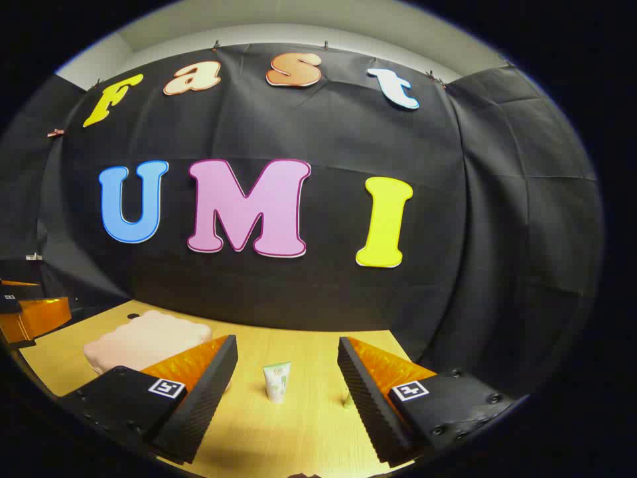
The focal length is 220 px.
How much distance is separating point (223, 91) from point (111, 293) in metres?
0.965

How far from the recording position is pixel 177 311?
1.999 feet

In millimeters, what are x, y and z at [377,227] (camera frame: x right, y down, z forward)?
(175, -39, 614)

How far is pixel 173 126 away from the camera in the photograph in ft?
1.578

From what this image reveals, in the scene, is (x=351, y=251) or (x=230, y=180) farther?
(x=351, y=251)

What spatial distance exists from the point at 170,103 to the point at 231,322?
93.6cm

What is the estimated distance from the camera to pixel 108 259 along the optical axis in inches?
19.57

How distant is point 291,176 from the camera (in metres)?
0.554

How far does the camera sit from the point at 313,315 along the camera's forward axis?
25.18 inches

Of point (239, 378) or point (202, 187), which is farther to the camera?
point (202, 187)

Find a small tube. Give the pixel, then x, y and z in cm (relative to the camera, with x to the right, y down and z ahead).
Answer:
(277, 381), at (-6.3, 29.4, 30.0)

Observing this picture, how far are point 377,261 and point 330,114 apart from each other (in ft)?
1.774

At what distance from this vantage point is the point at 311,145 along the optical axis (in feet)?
1.837

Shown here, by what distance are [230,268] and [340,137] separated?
551 mm

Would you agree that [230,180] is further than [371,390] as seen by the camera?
Yes

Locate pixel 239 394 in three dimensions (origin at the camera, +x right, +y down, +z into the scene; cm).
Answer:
(-16.1, 40.0, 33.0)

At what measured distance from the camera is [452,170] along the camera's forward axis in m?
0.642

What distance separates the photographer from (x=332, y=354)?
21.49 inches
